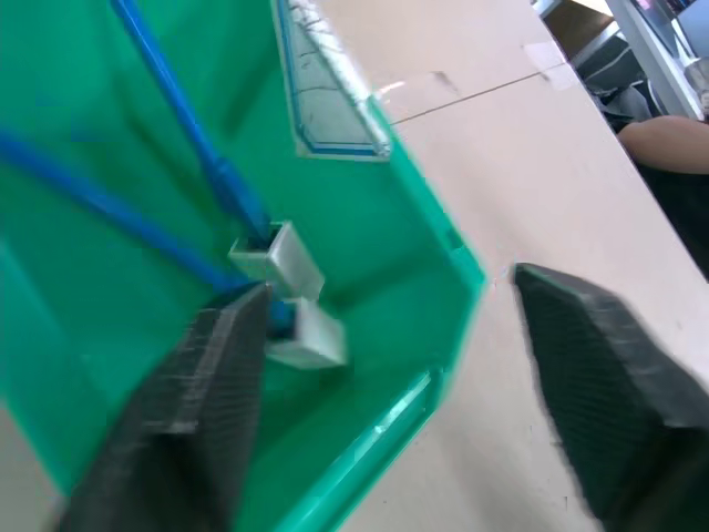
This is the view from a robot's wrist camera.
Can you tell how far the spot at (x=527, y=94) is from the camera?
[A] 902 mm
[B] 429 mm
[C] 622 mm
B
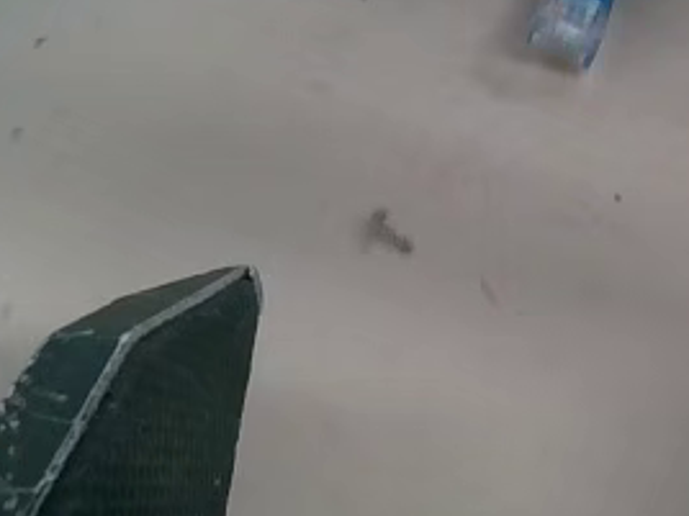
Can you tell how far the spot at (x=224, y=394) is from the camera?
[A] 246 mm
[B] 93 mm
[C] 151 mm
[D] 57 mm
B
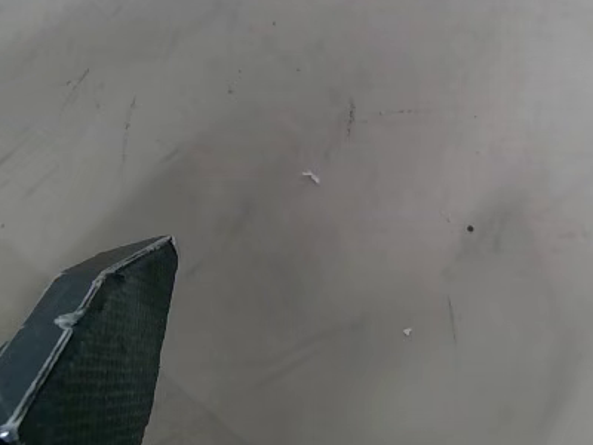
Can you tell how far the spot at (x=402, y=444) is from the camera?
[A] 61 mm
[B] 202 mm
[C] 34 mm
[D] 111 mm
D
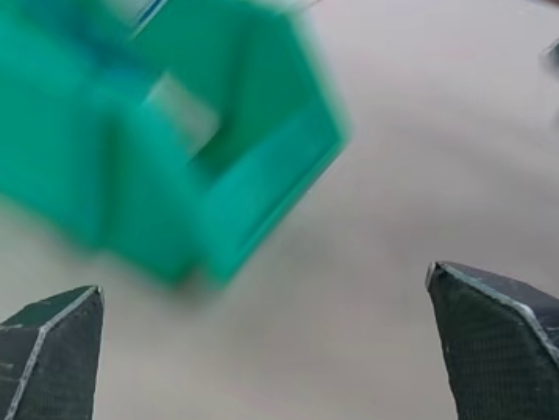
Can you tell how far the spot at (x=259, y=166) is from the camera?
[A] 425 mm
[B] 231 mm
B
